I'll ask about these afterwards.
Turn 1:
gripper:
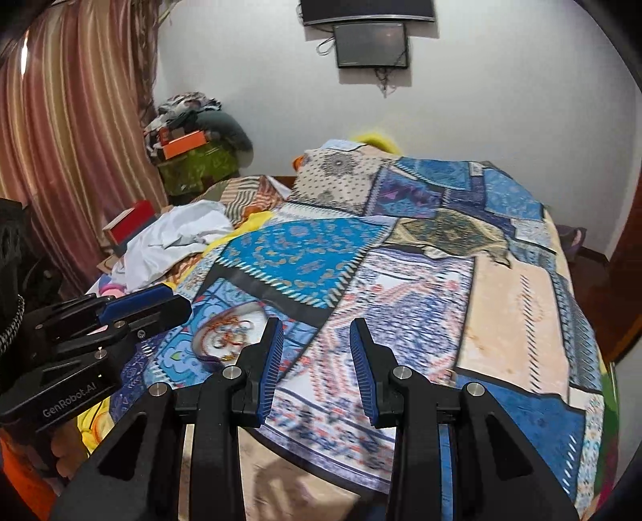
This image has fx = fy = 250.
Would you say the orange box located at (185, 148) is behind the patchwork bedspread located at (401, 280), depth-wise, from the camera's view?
yes
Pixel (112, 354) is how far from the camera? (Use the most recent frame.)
7.8 centimetres
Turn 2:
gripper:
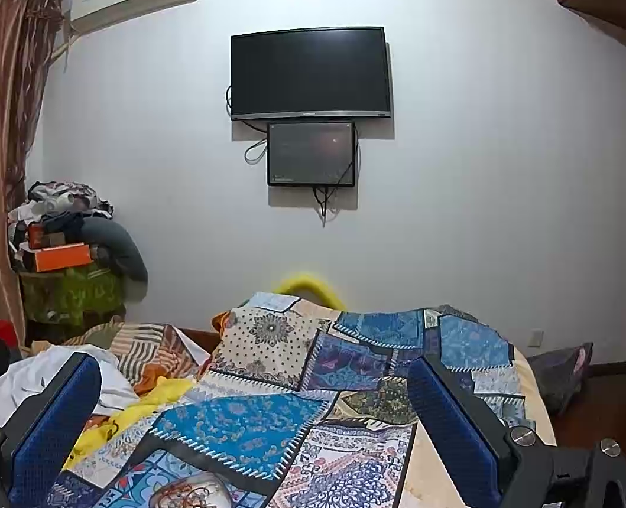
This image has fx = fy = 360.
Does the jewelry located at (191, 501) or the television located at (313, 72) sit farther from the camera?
the television
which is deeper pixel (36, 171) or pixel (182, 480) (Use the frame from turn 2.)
pixel (36, 171)
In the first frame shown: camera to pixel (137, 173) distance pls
133.0 centimetres
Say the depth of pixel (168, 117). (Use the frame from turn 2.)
166.1 centimetres
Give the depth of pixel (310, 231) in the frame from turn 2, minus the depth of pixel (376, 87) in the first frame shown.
59.7 centimetres
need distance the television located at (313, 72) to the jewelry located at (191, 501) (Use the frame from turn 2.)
158.3 centimetres
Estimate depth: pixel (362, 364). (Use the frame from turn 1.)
8.7 centimetres
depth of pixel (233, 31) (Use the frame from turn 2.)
154.1 centimetres
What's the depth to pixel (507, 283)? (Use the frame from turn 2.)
159.7 centimetres
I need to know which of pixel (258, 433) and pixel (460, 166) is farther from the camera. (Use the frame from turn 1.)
pixel (460, 166)
